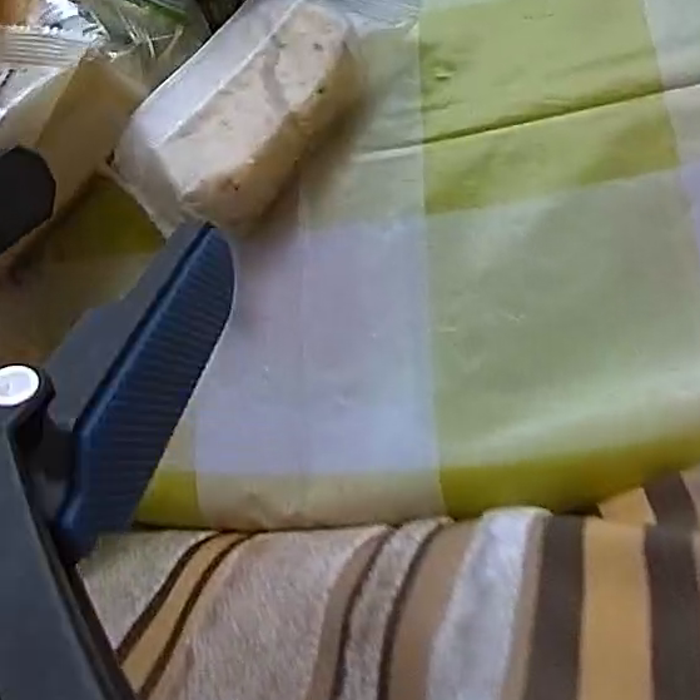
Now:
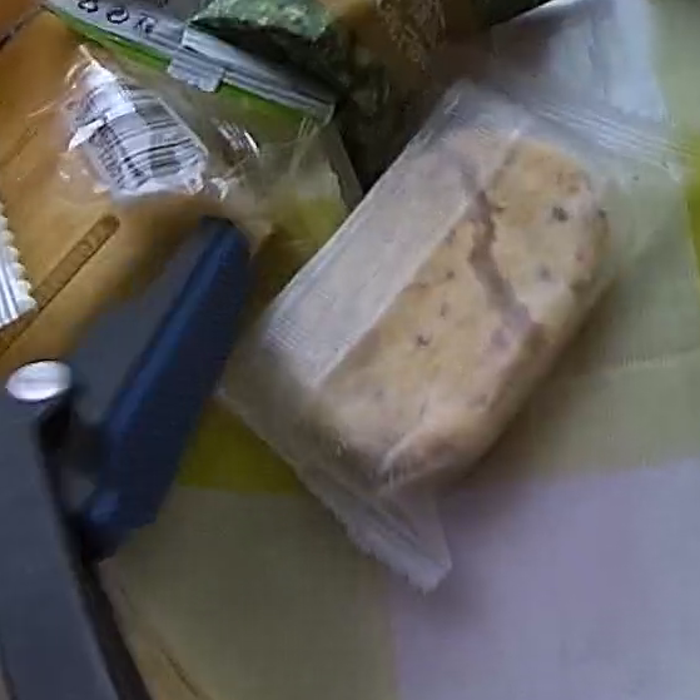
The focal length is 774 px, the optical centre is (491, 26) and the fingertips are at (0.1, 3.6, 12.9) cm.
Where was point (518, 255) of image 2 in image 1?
[289, 72]
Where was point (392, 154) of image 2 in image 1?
[225, 19]
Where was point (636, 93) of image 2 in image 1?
out of view
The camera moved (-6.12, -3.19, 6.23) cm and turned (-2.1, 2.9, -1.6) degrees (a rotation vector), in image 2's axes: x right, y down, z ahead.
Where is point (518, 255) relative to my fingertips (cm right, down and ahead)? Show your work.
In image 1: (289, 72)
Lens distortion: small
With the camera's turn undone = (289, 72) rotated by (2.1, -2.9, 1.6) degrees = (246, 38)
Shift in x = 246 − 518 = -272 px
Pixels from centre = 246 − 491 = -245 px
Depth = (focal length × move right − pixels from centre × move ahead) ÷ shift = (774 × (-6.12) − (-245) × 6.23) ÷ (-272) = (-4736.88 − (-1526.35)) ÷ (-272) = -3210.53 ÷ (-272) = 11.8 cm
Right of the camera = (x − centre x) × depth ÷ focal length = (518 − 491) × 11.8 ÷ 774 = 0.4 cm
Down from the camera = (y − centre y) × depth ÷ focal length = (255 − 26) × 11.8 ÷ 774 = 3.5 cm
Offset = (right, down, depth) − fingertips = (0.4, 3.5, 11.8) − (0.1, 3.6, 12.9) = (0.3, -0.1, -1.1) cm
Between the fingers? yes
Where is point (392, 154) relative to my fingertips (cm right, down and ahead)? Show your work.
In image 1: (225, 19)
Lens distortion: small
With the camera's turn undone = (225, 19) rotated by (2.1, -2.9, 1.6) degrees = (181, -18)
Shift in x = 181 − 392 = -211 px
Pixels from centre = 181 − 491 = -310 px
Depth = (focal length × move right − pixels from centre × move ahead) ÷ shift = (774 × (-6.12) − (-310) × 6.23) ÷ (-211) = (-4736.88 − (-1931.3)) ÷ (-211) = -2805.58 ÷ (-211) = 13.3 cm
Right of the camera = (x − centre x) × depth ÷ focal length = (392 − 491) × 13.3 ÷ 774 = -1.7 cm
Down from the camera = (y − centre y) × depth ÷ focal length = (154 − 26) × 13.3 ÷ 774 = 2.2 cm
Offset = (right, down, depth) − fingertips = (-1.7, 2.2, 13.3) − (0.1, 3.6, 12.9) = (-1.8, -1.4, 0.4) cm
Between the fingers? maybe
